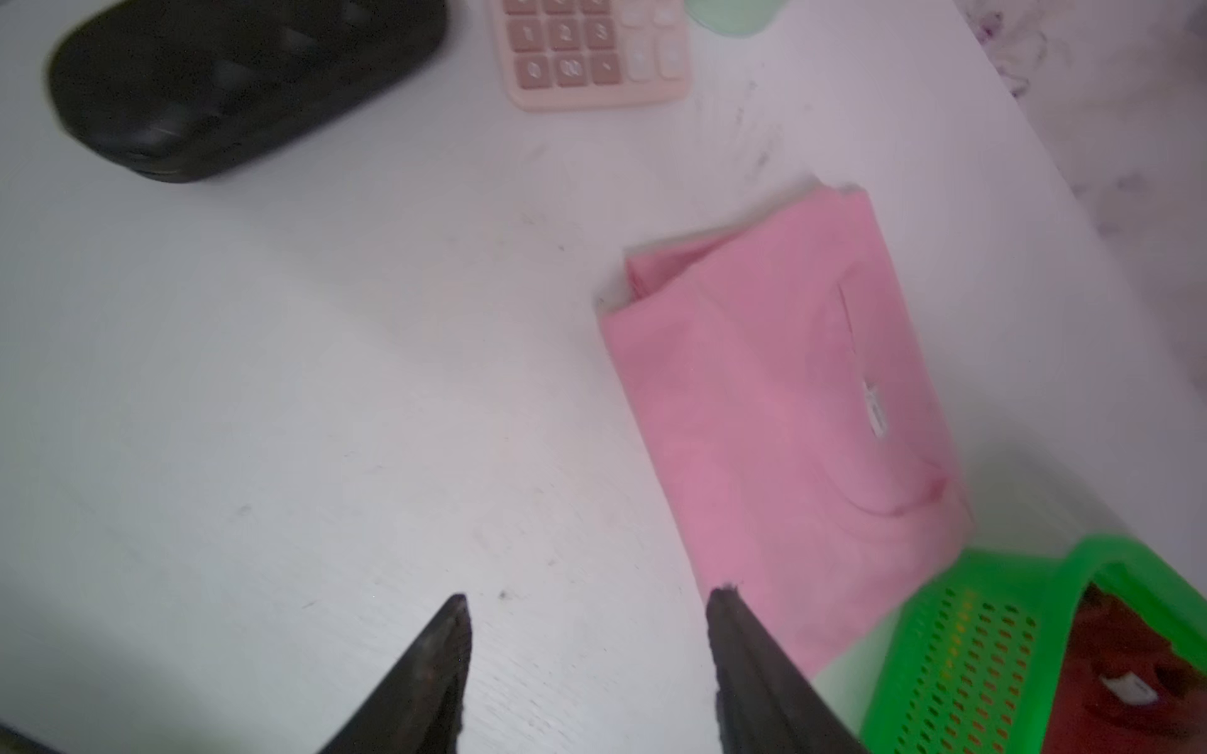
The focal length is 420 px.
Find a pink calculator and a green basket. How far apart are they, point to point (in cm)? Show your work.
Pink calculator: at (584, 53), depth: about 23.5 cm
Green basket: at (965, 689), depth: about 24.7 cm
Offset across the image: about 40.7 cm
Depth offset = 24.7 - 23.5 = 1.2 cm
Total distance = sqrt(offset across the image^2 + depth offset^2) = sqrt(40.7^2 + 1.2^2) = 40.7 cm
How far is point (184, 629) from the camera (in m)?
0.184
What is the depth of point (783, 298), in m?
0.278
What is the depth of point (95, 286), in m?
0.178
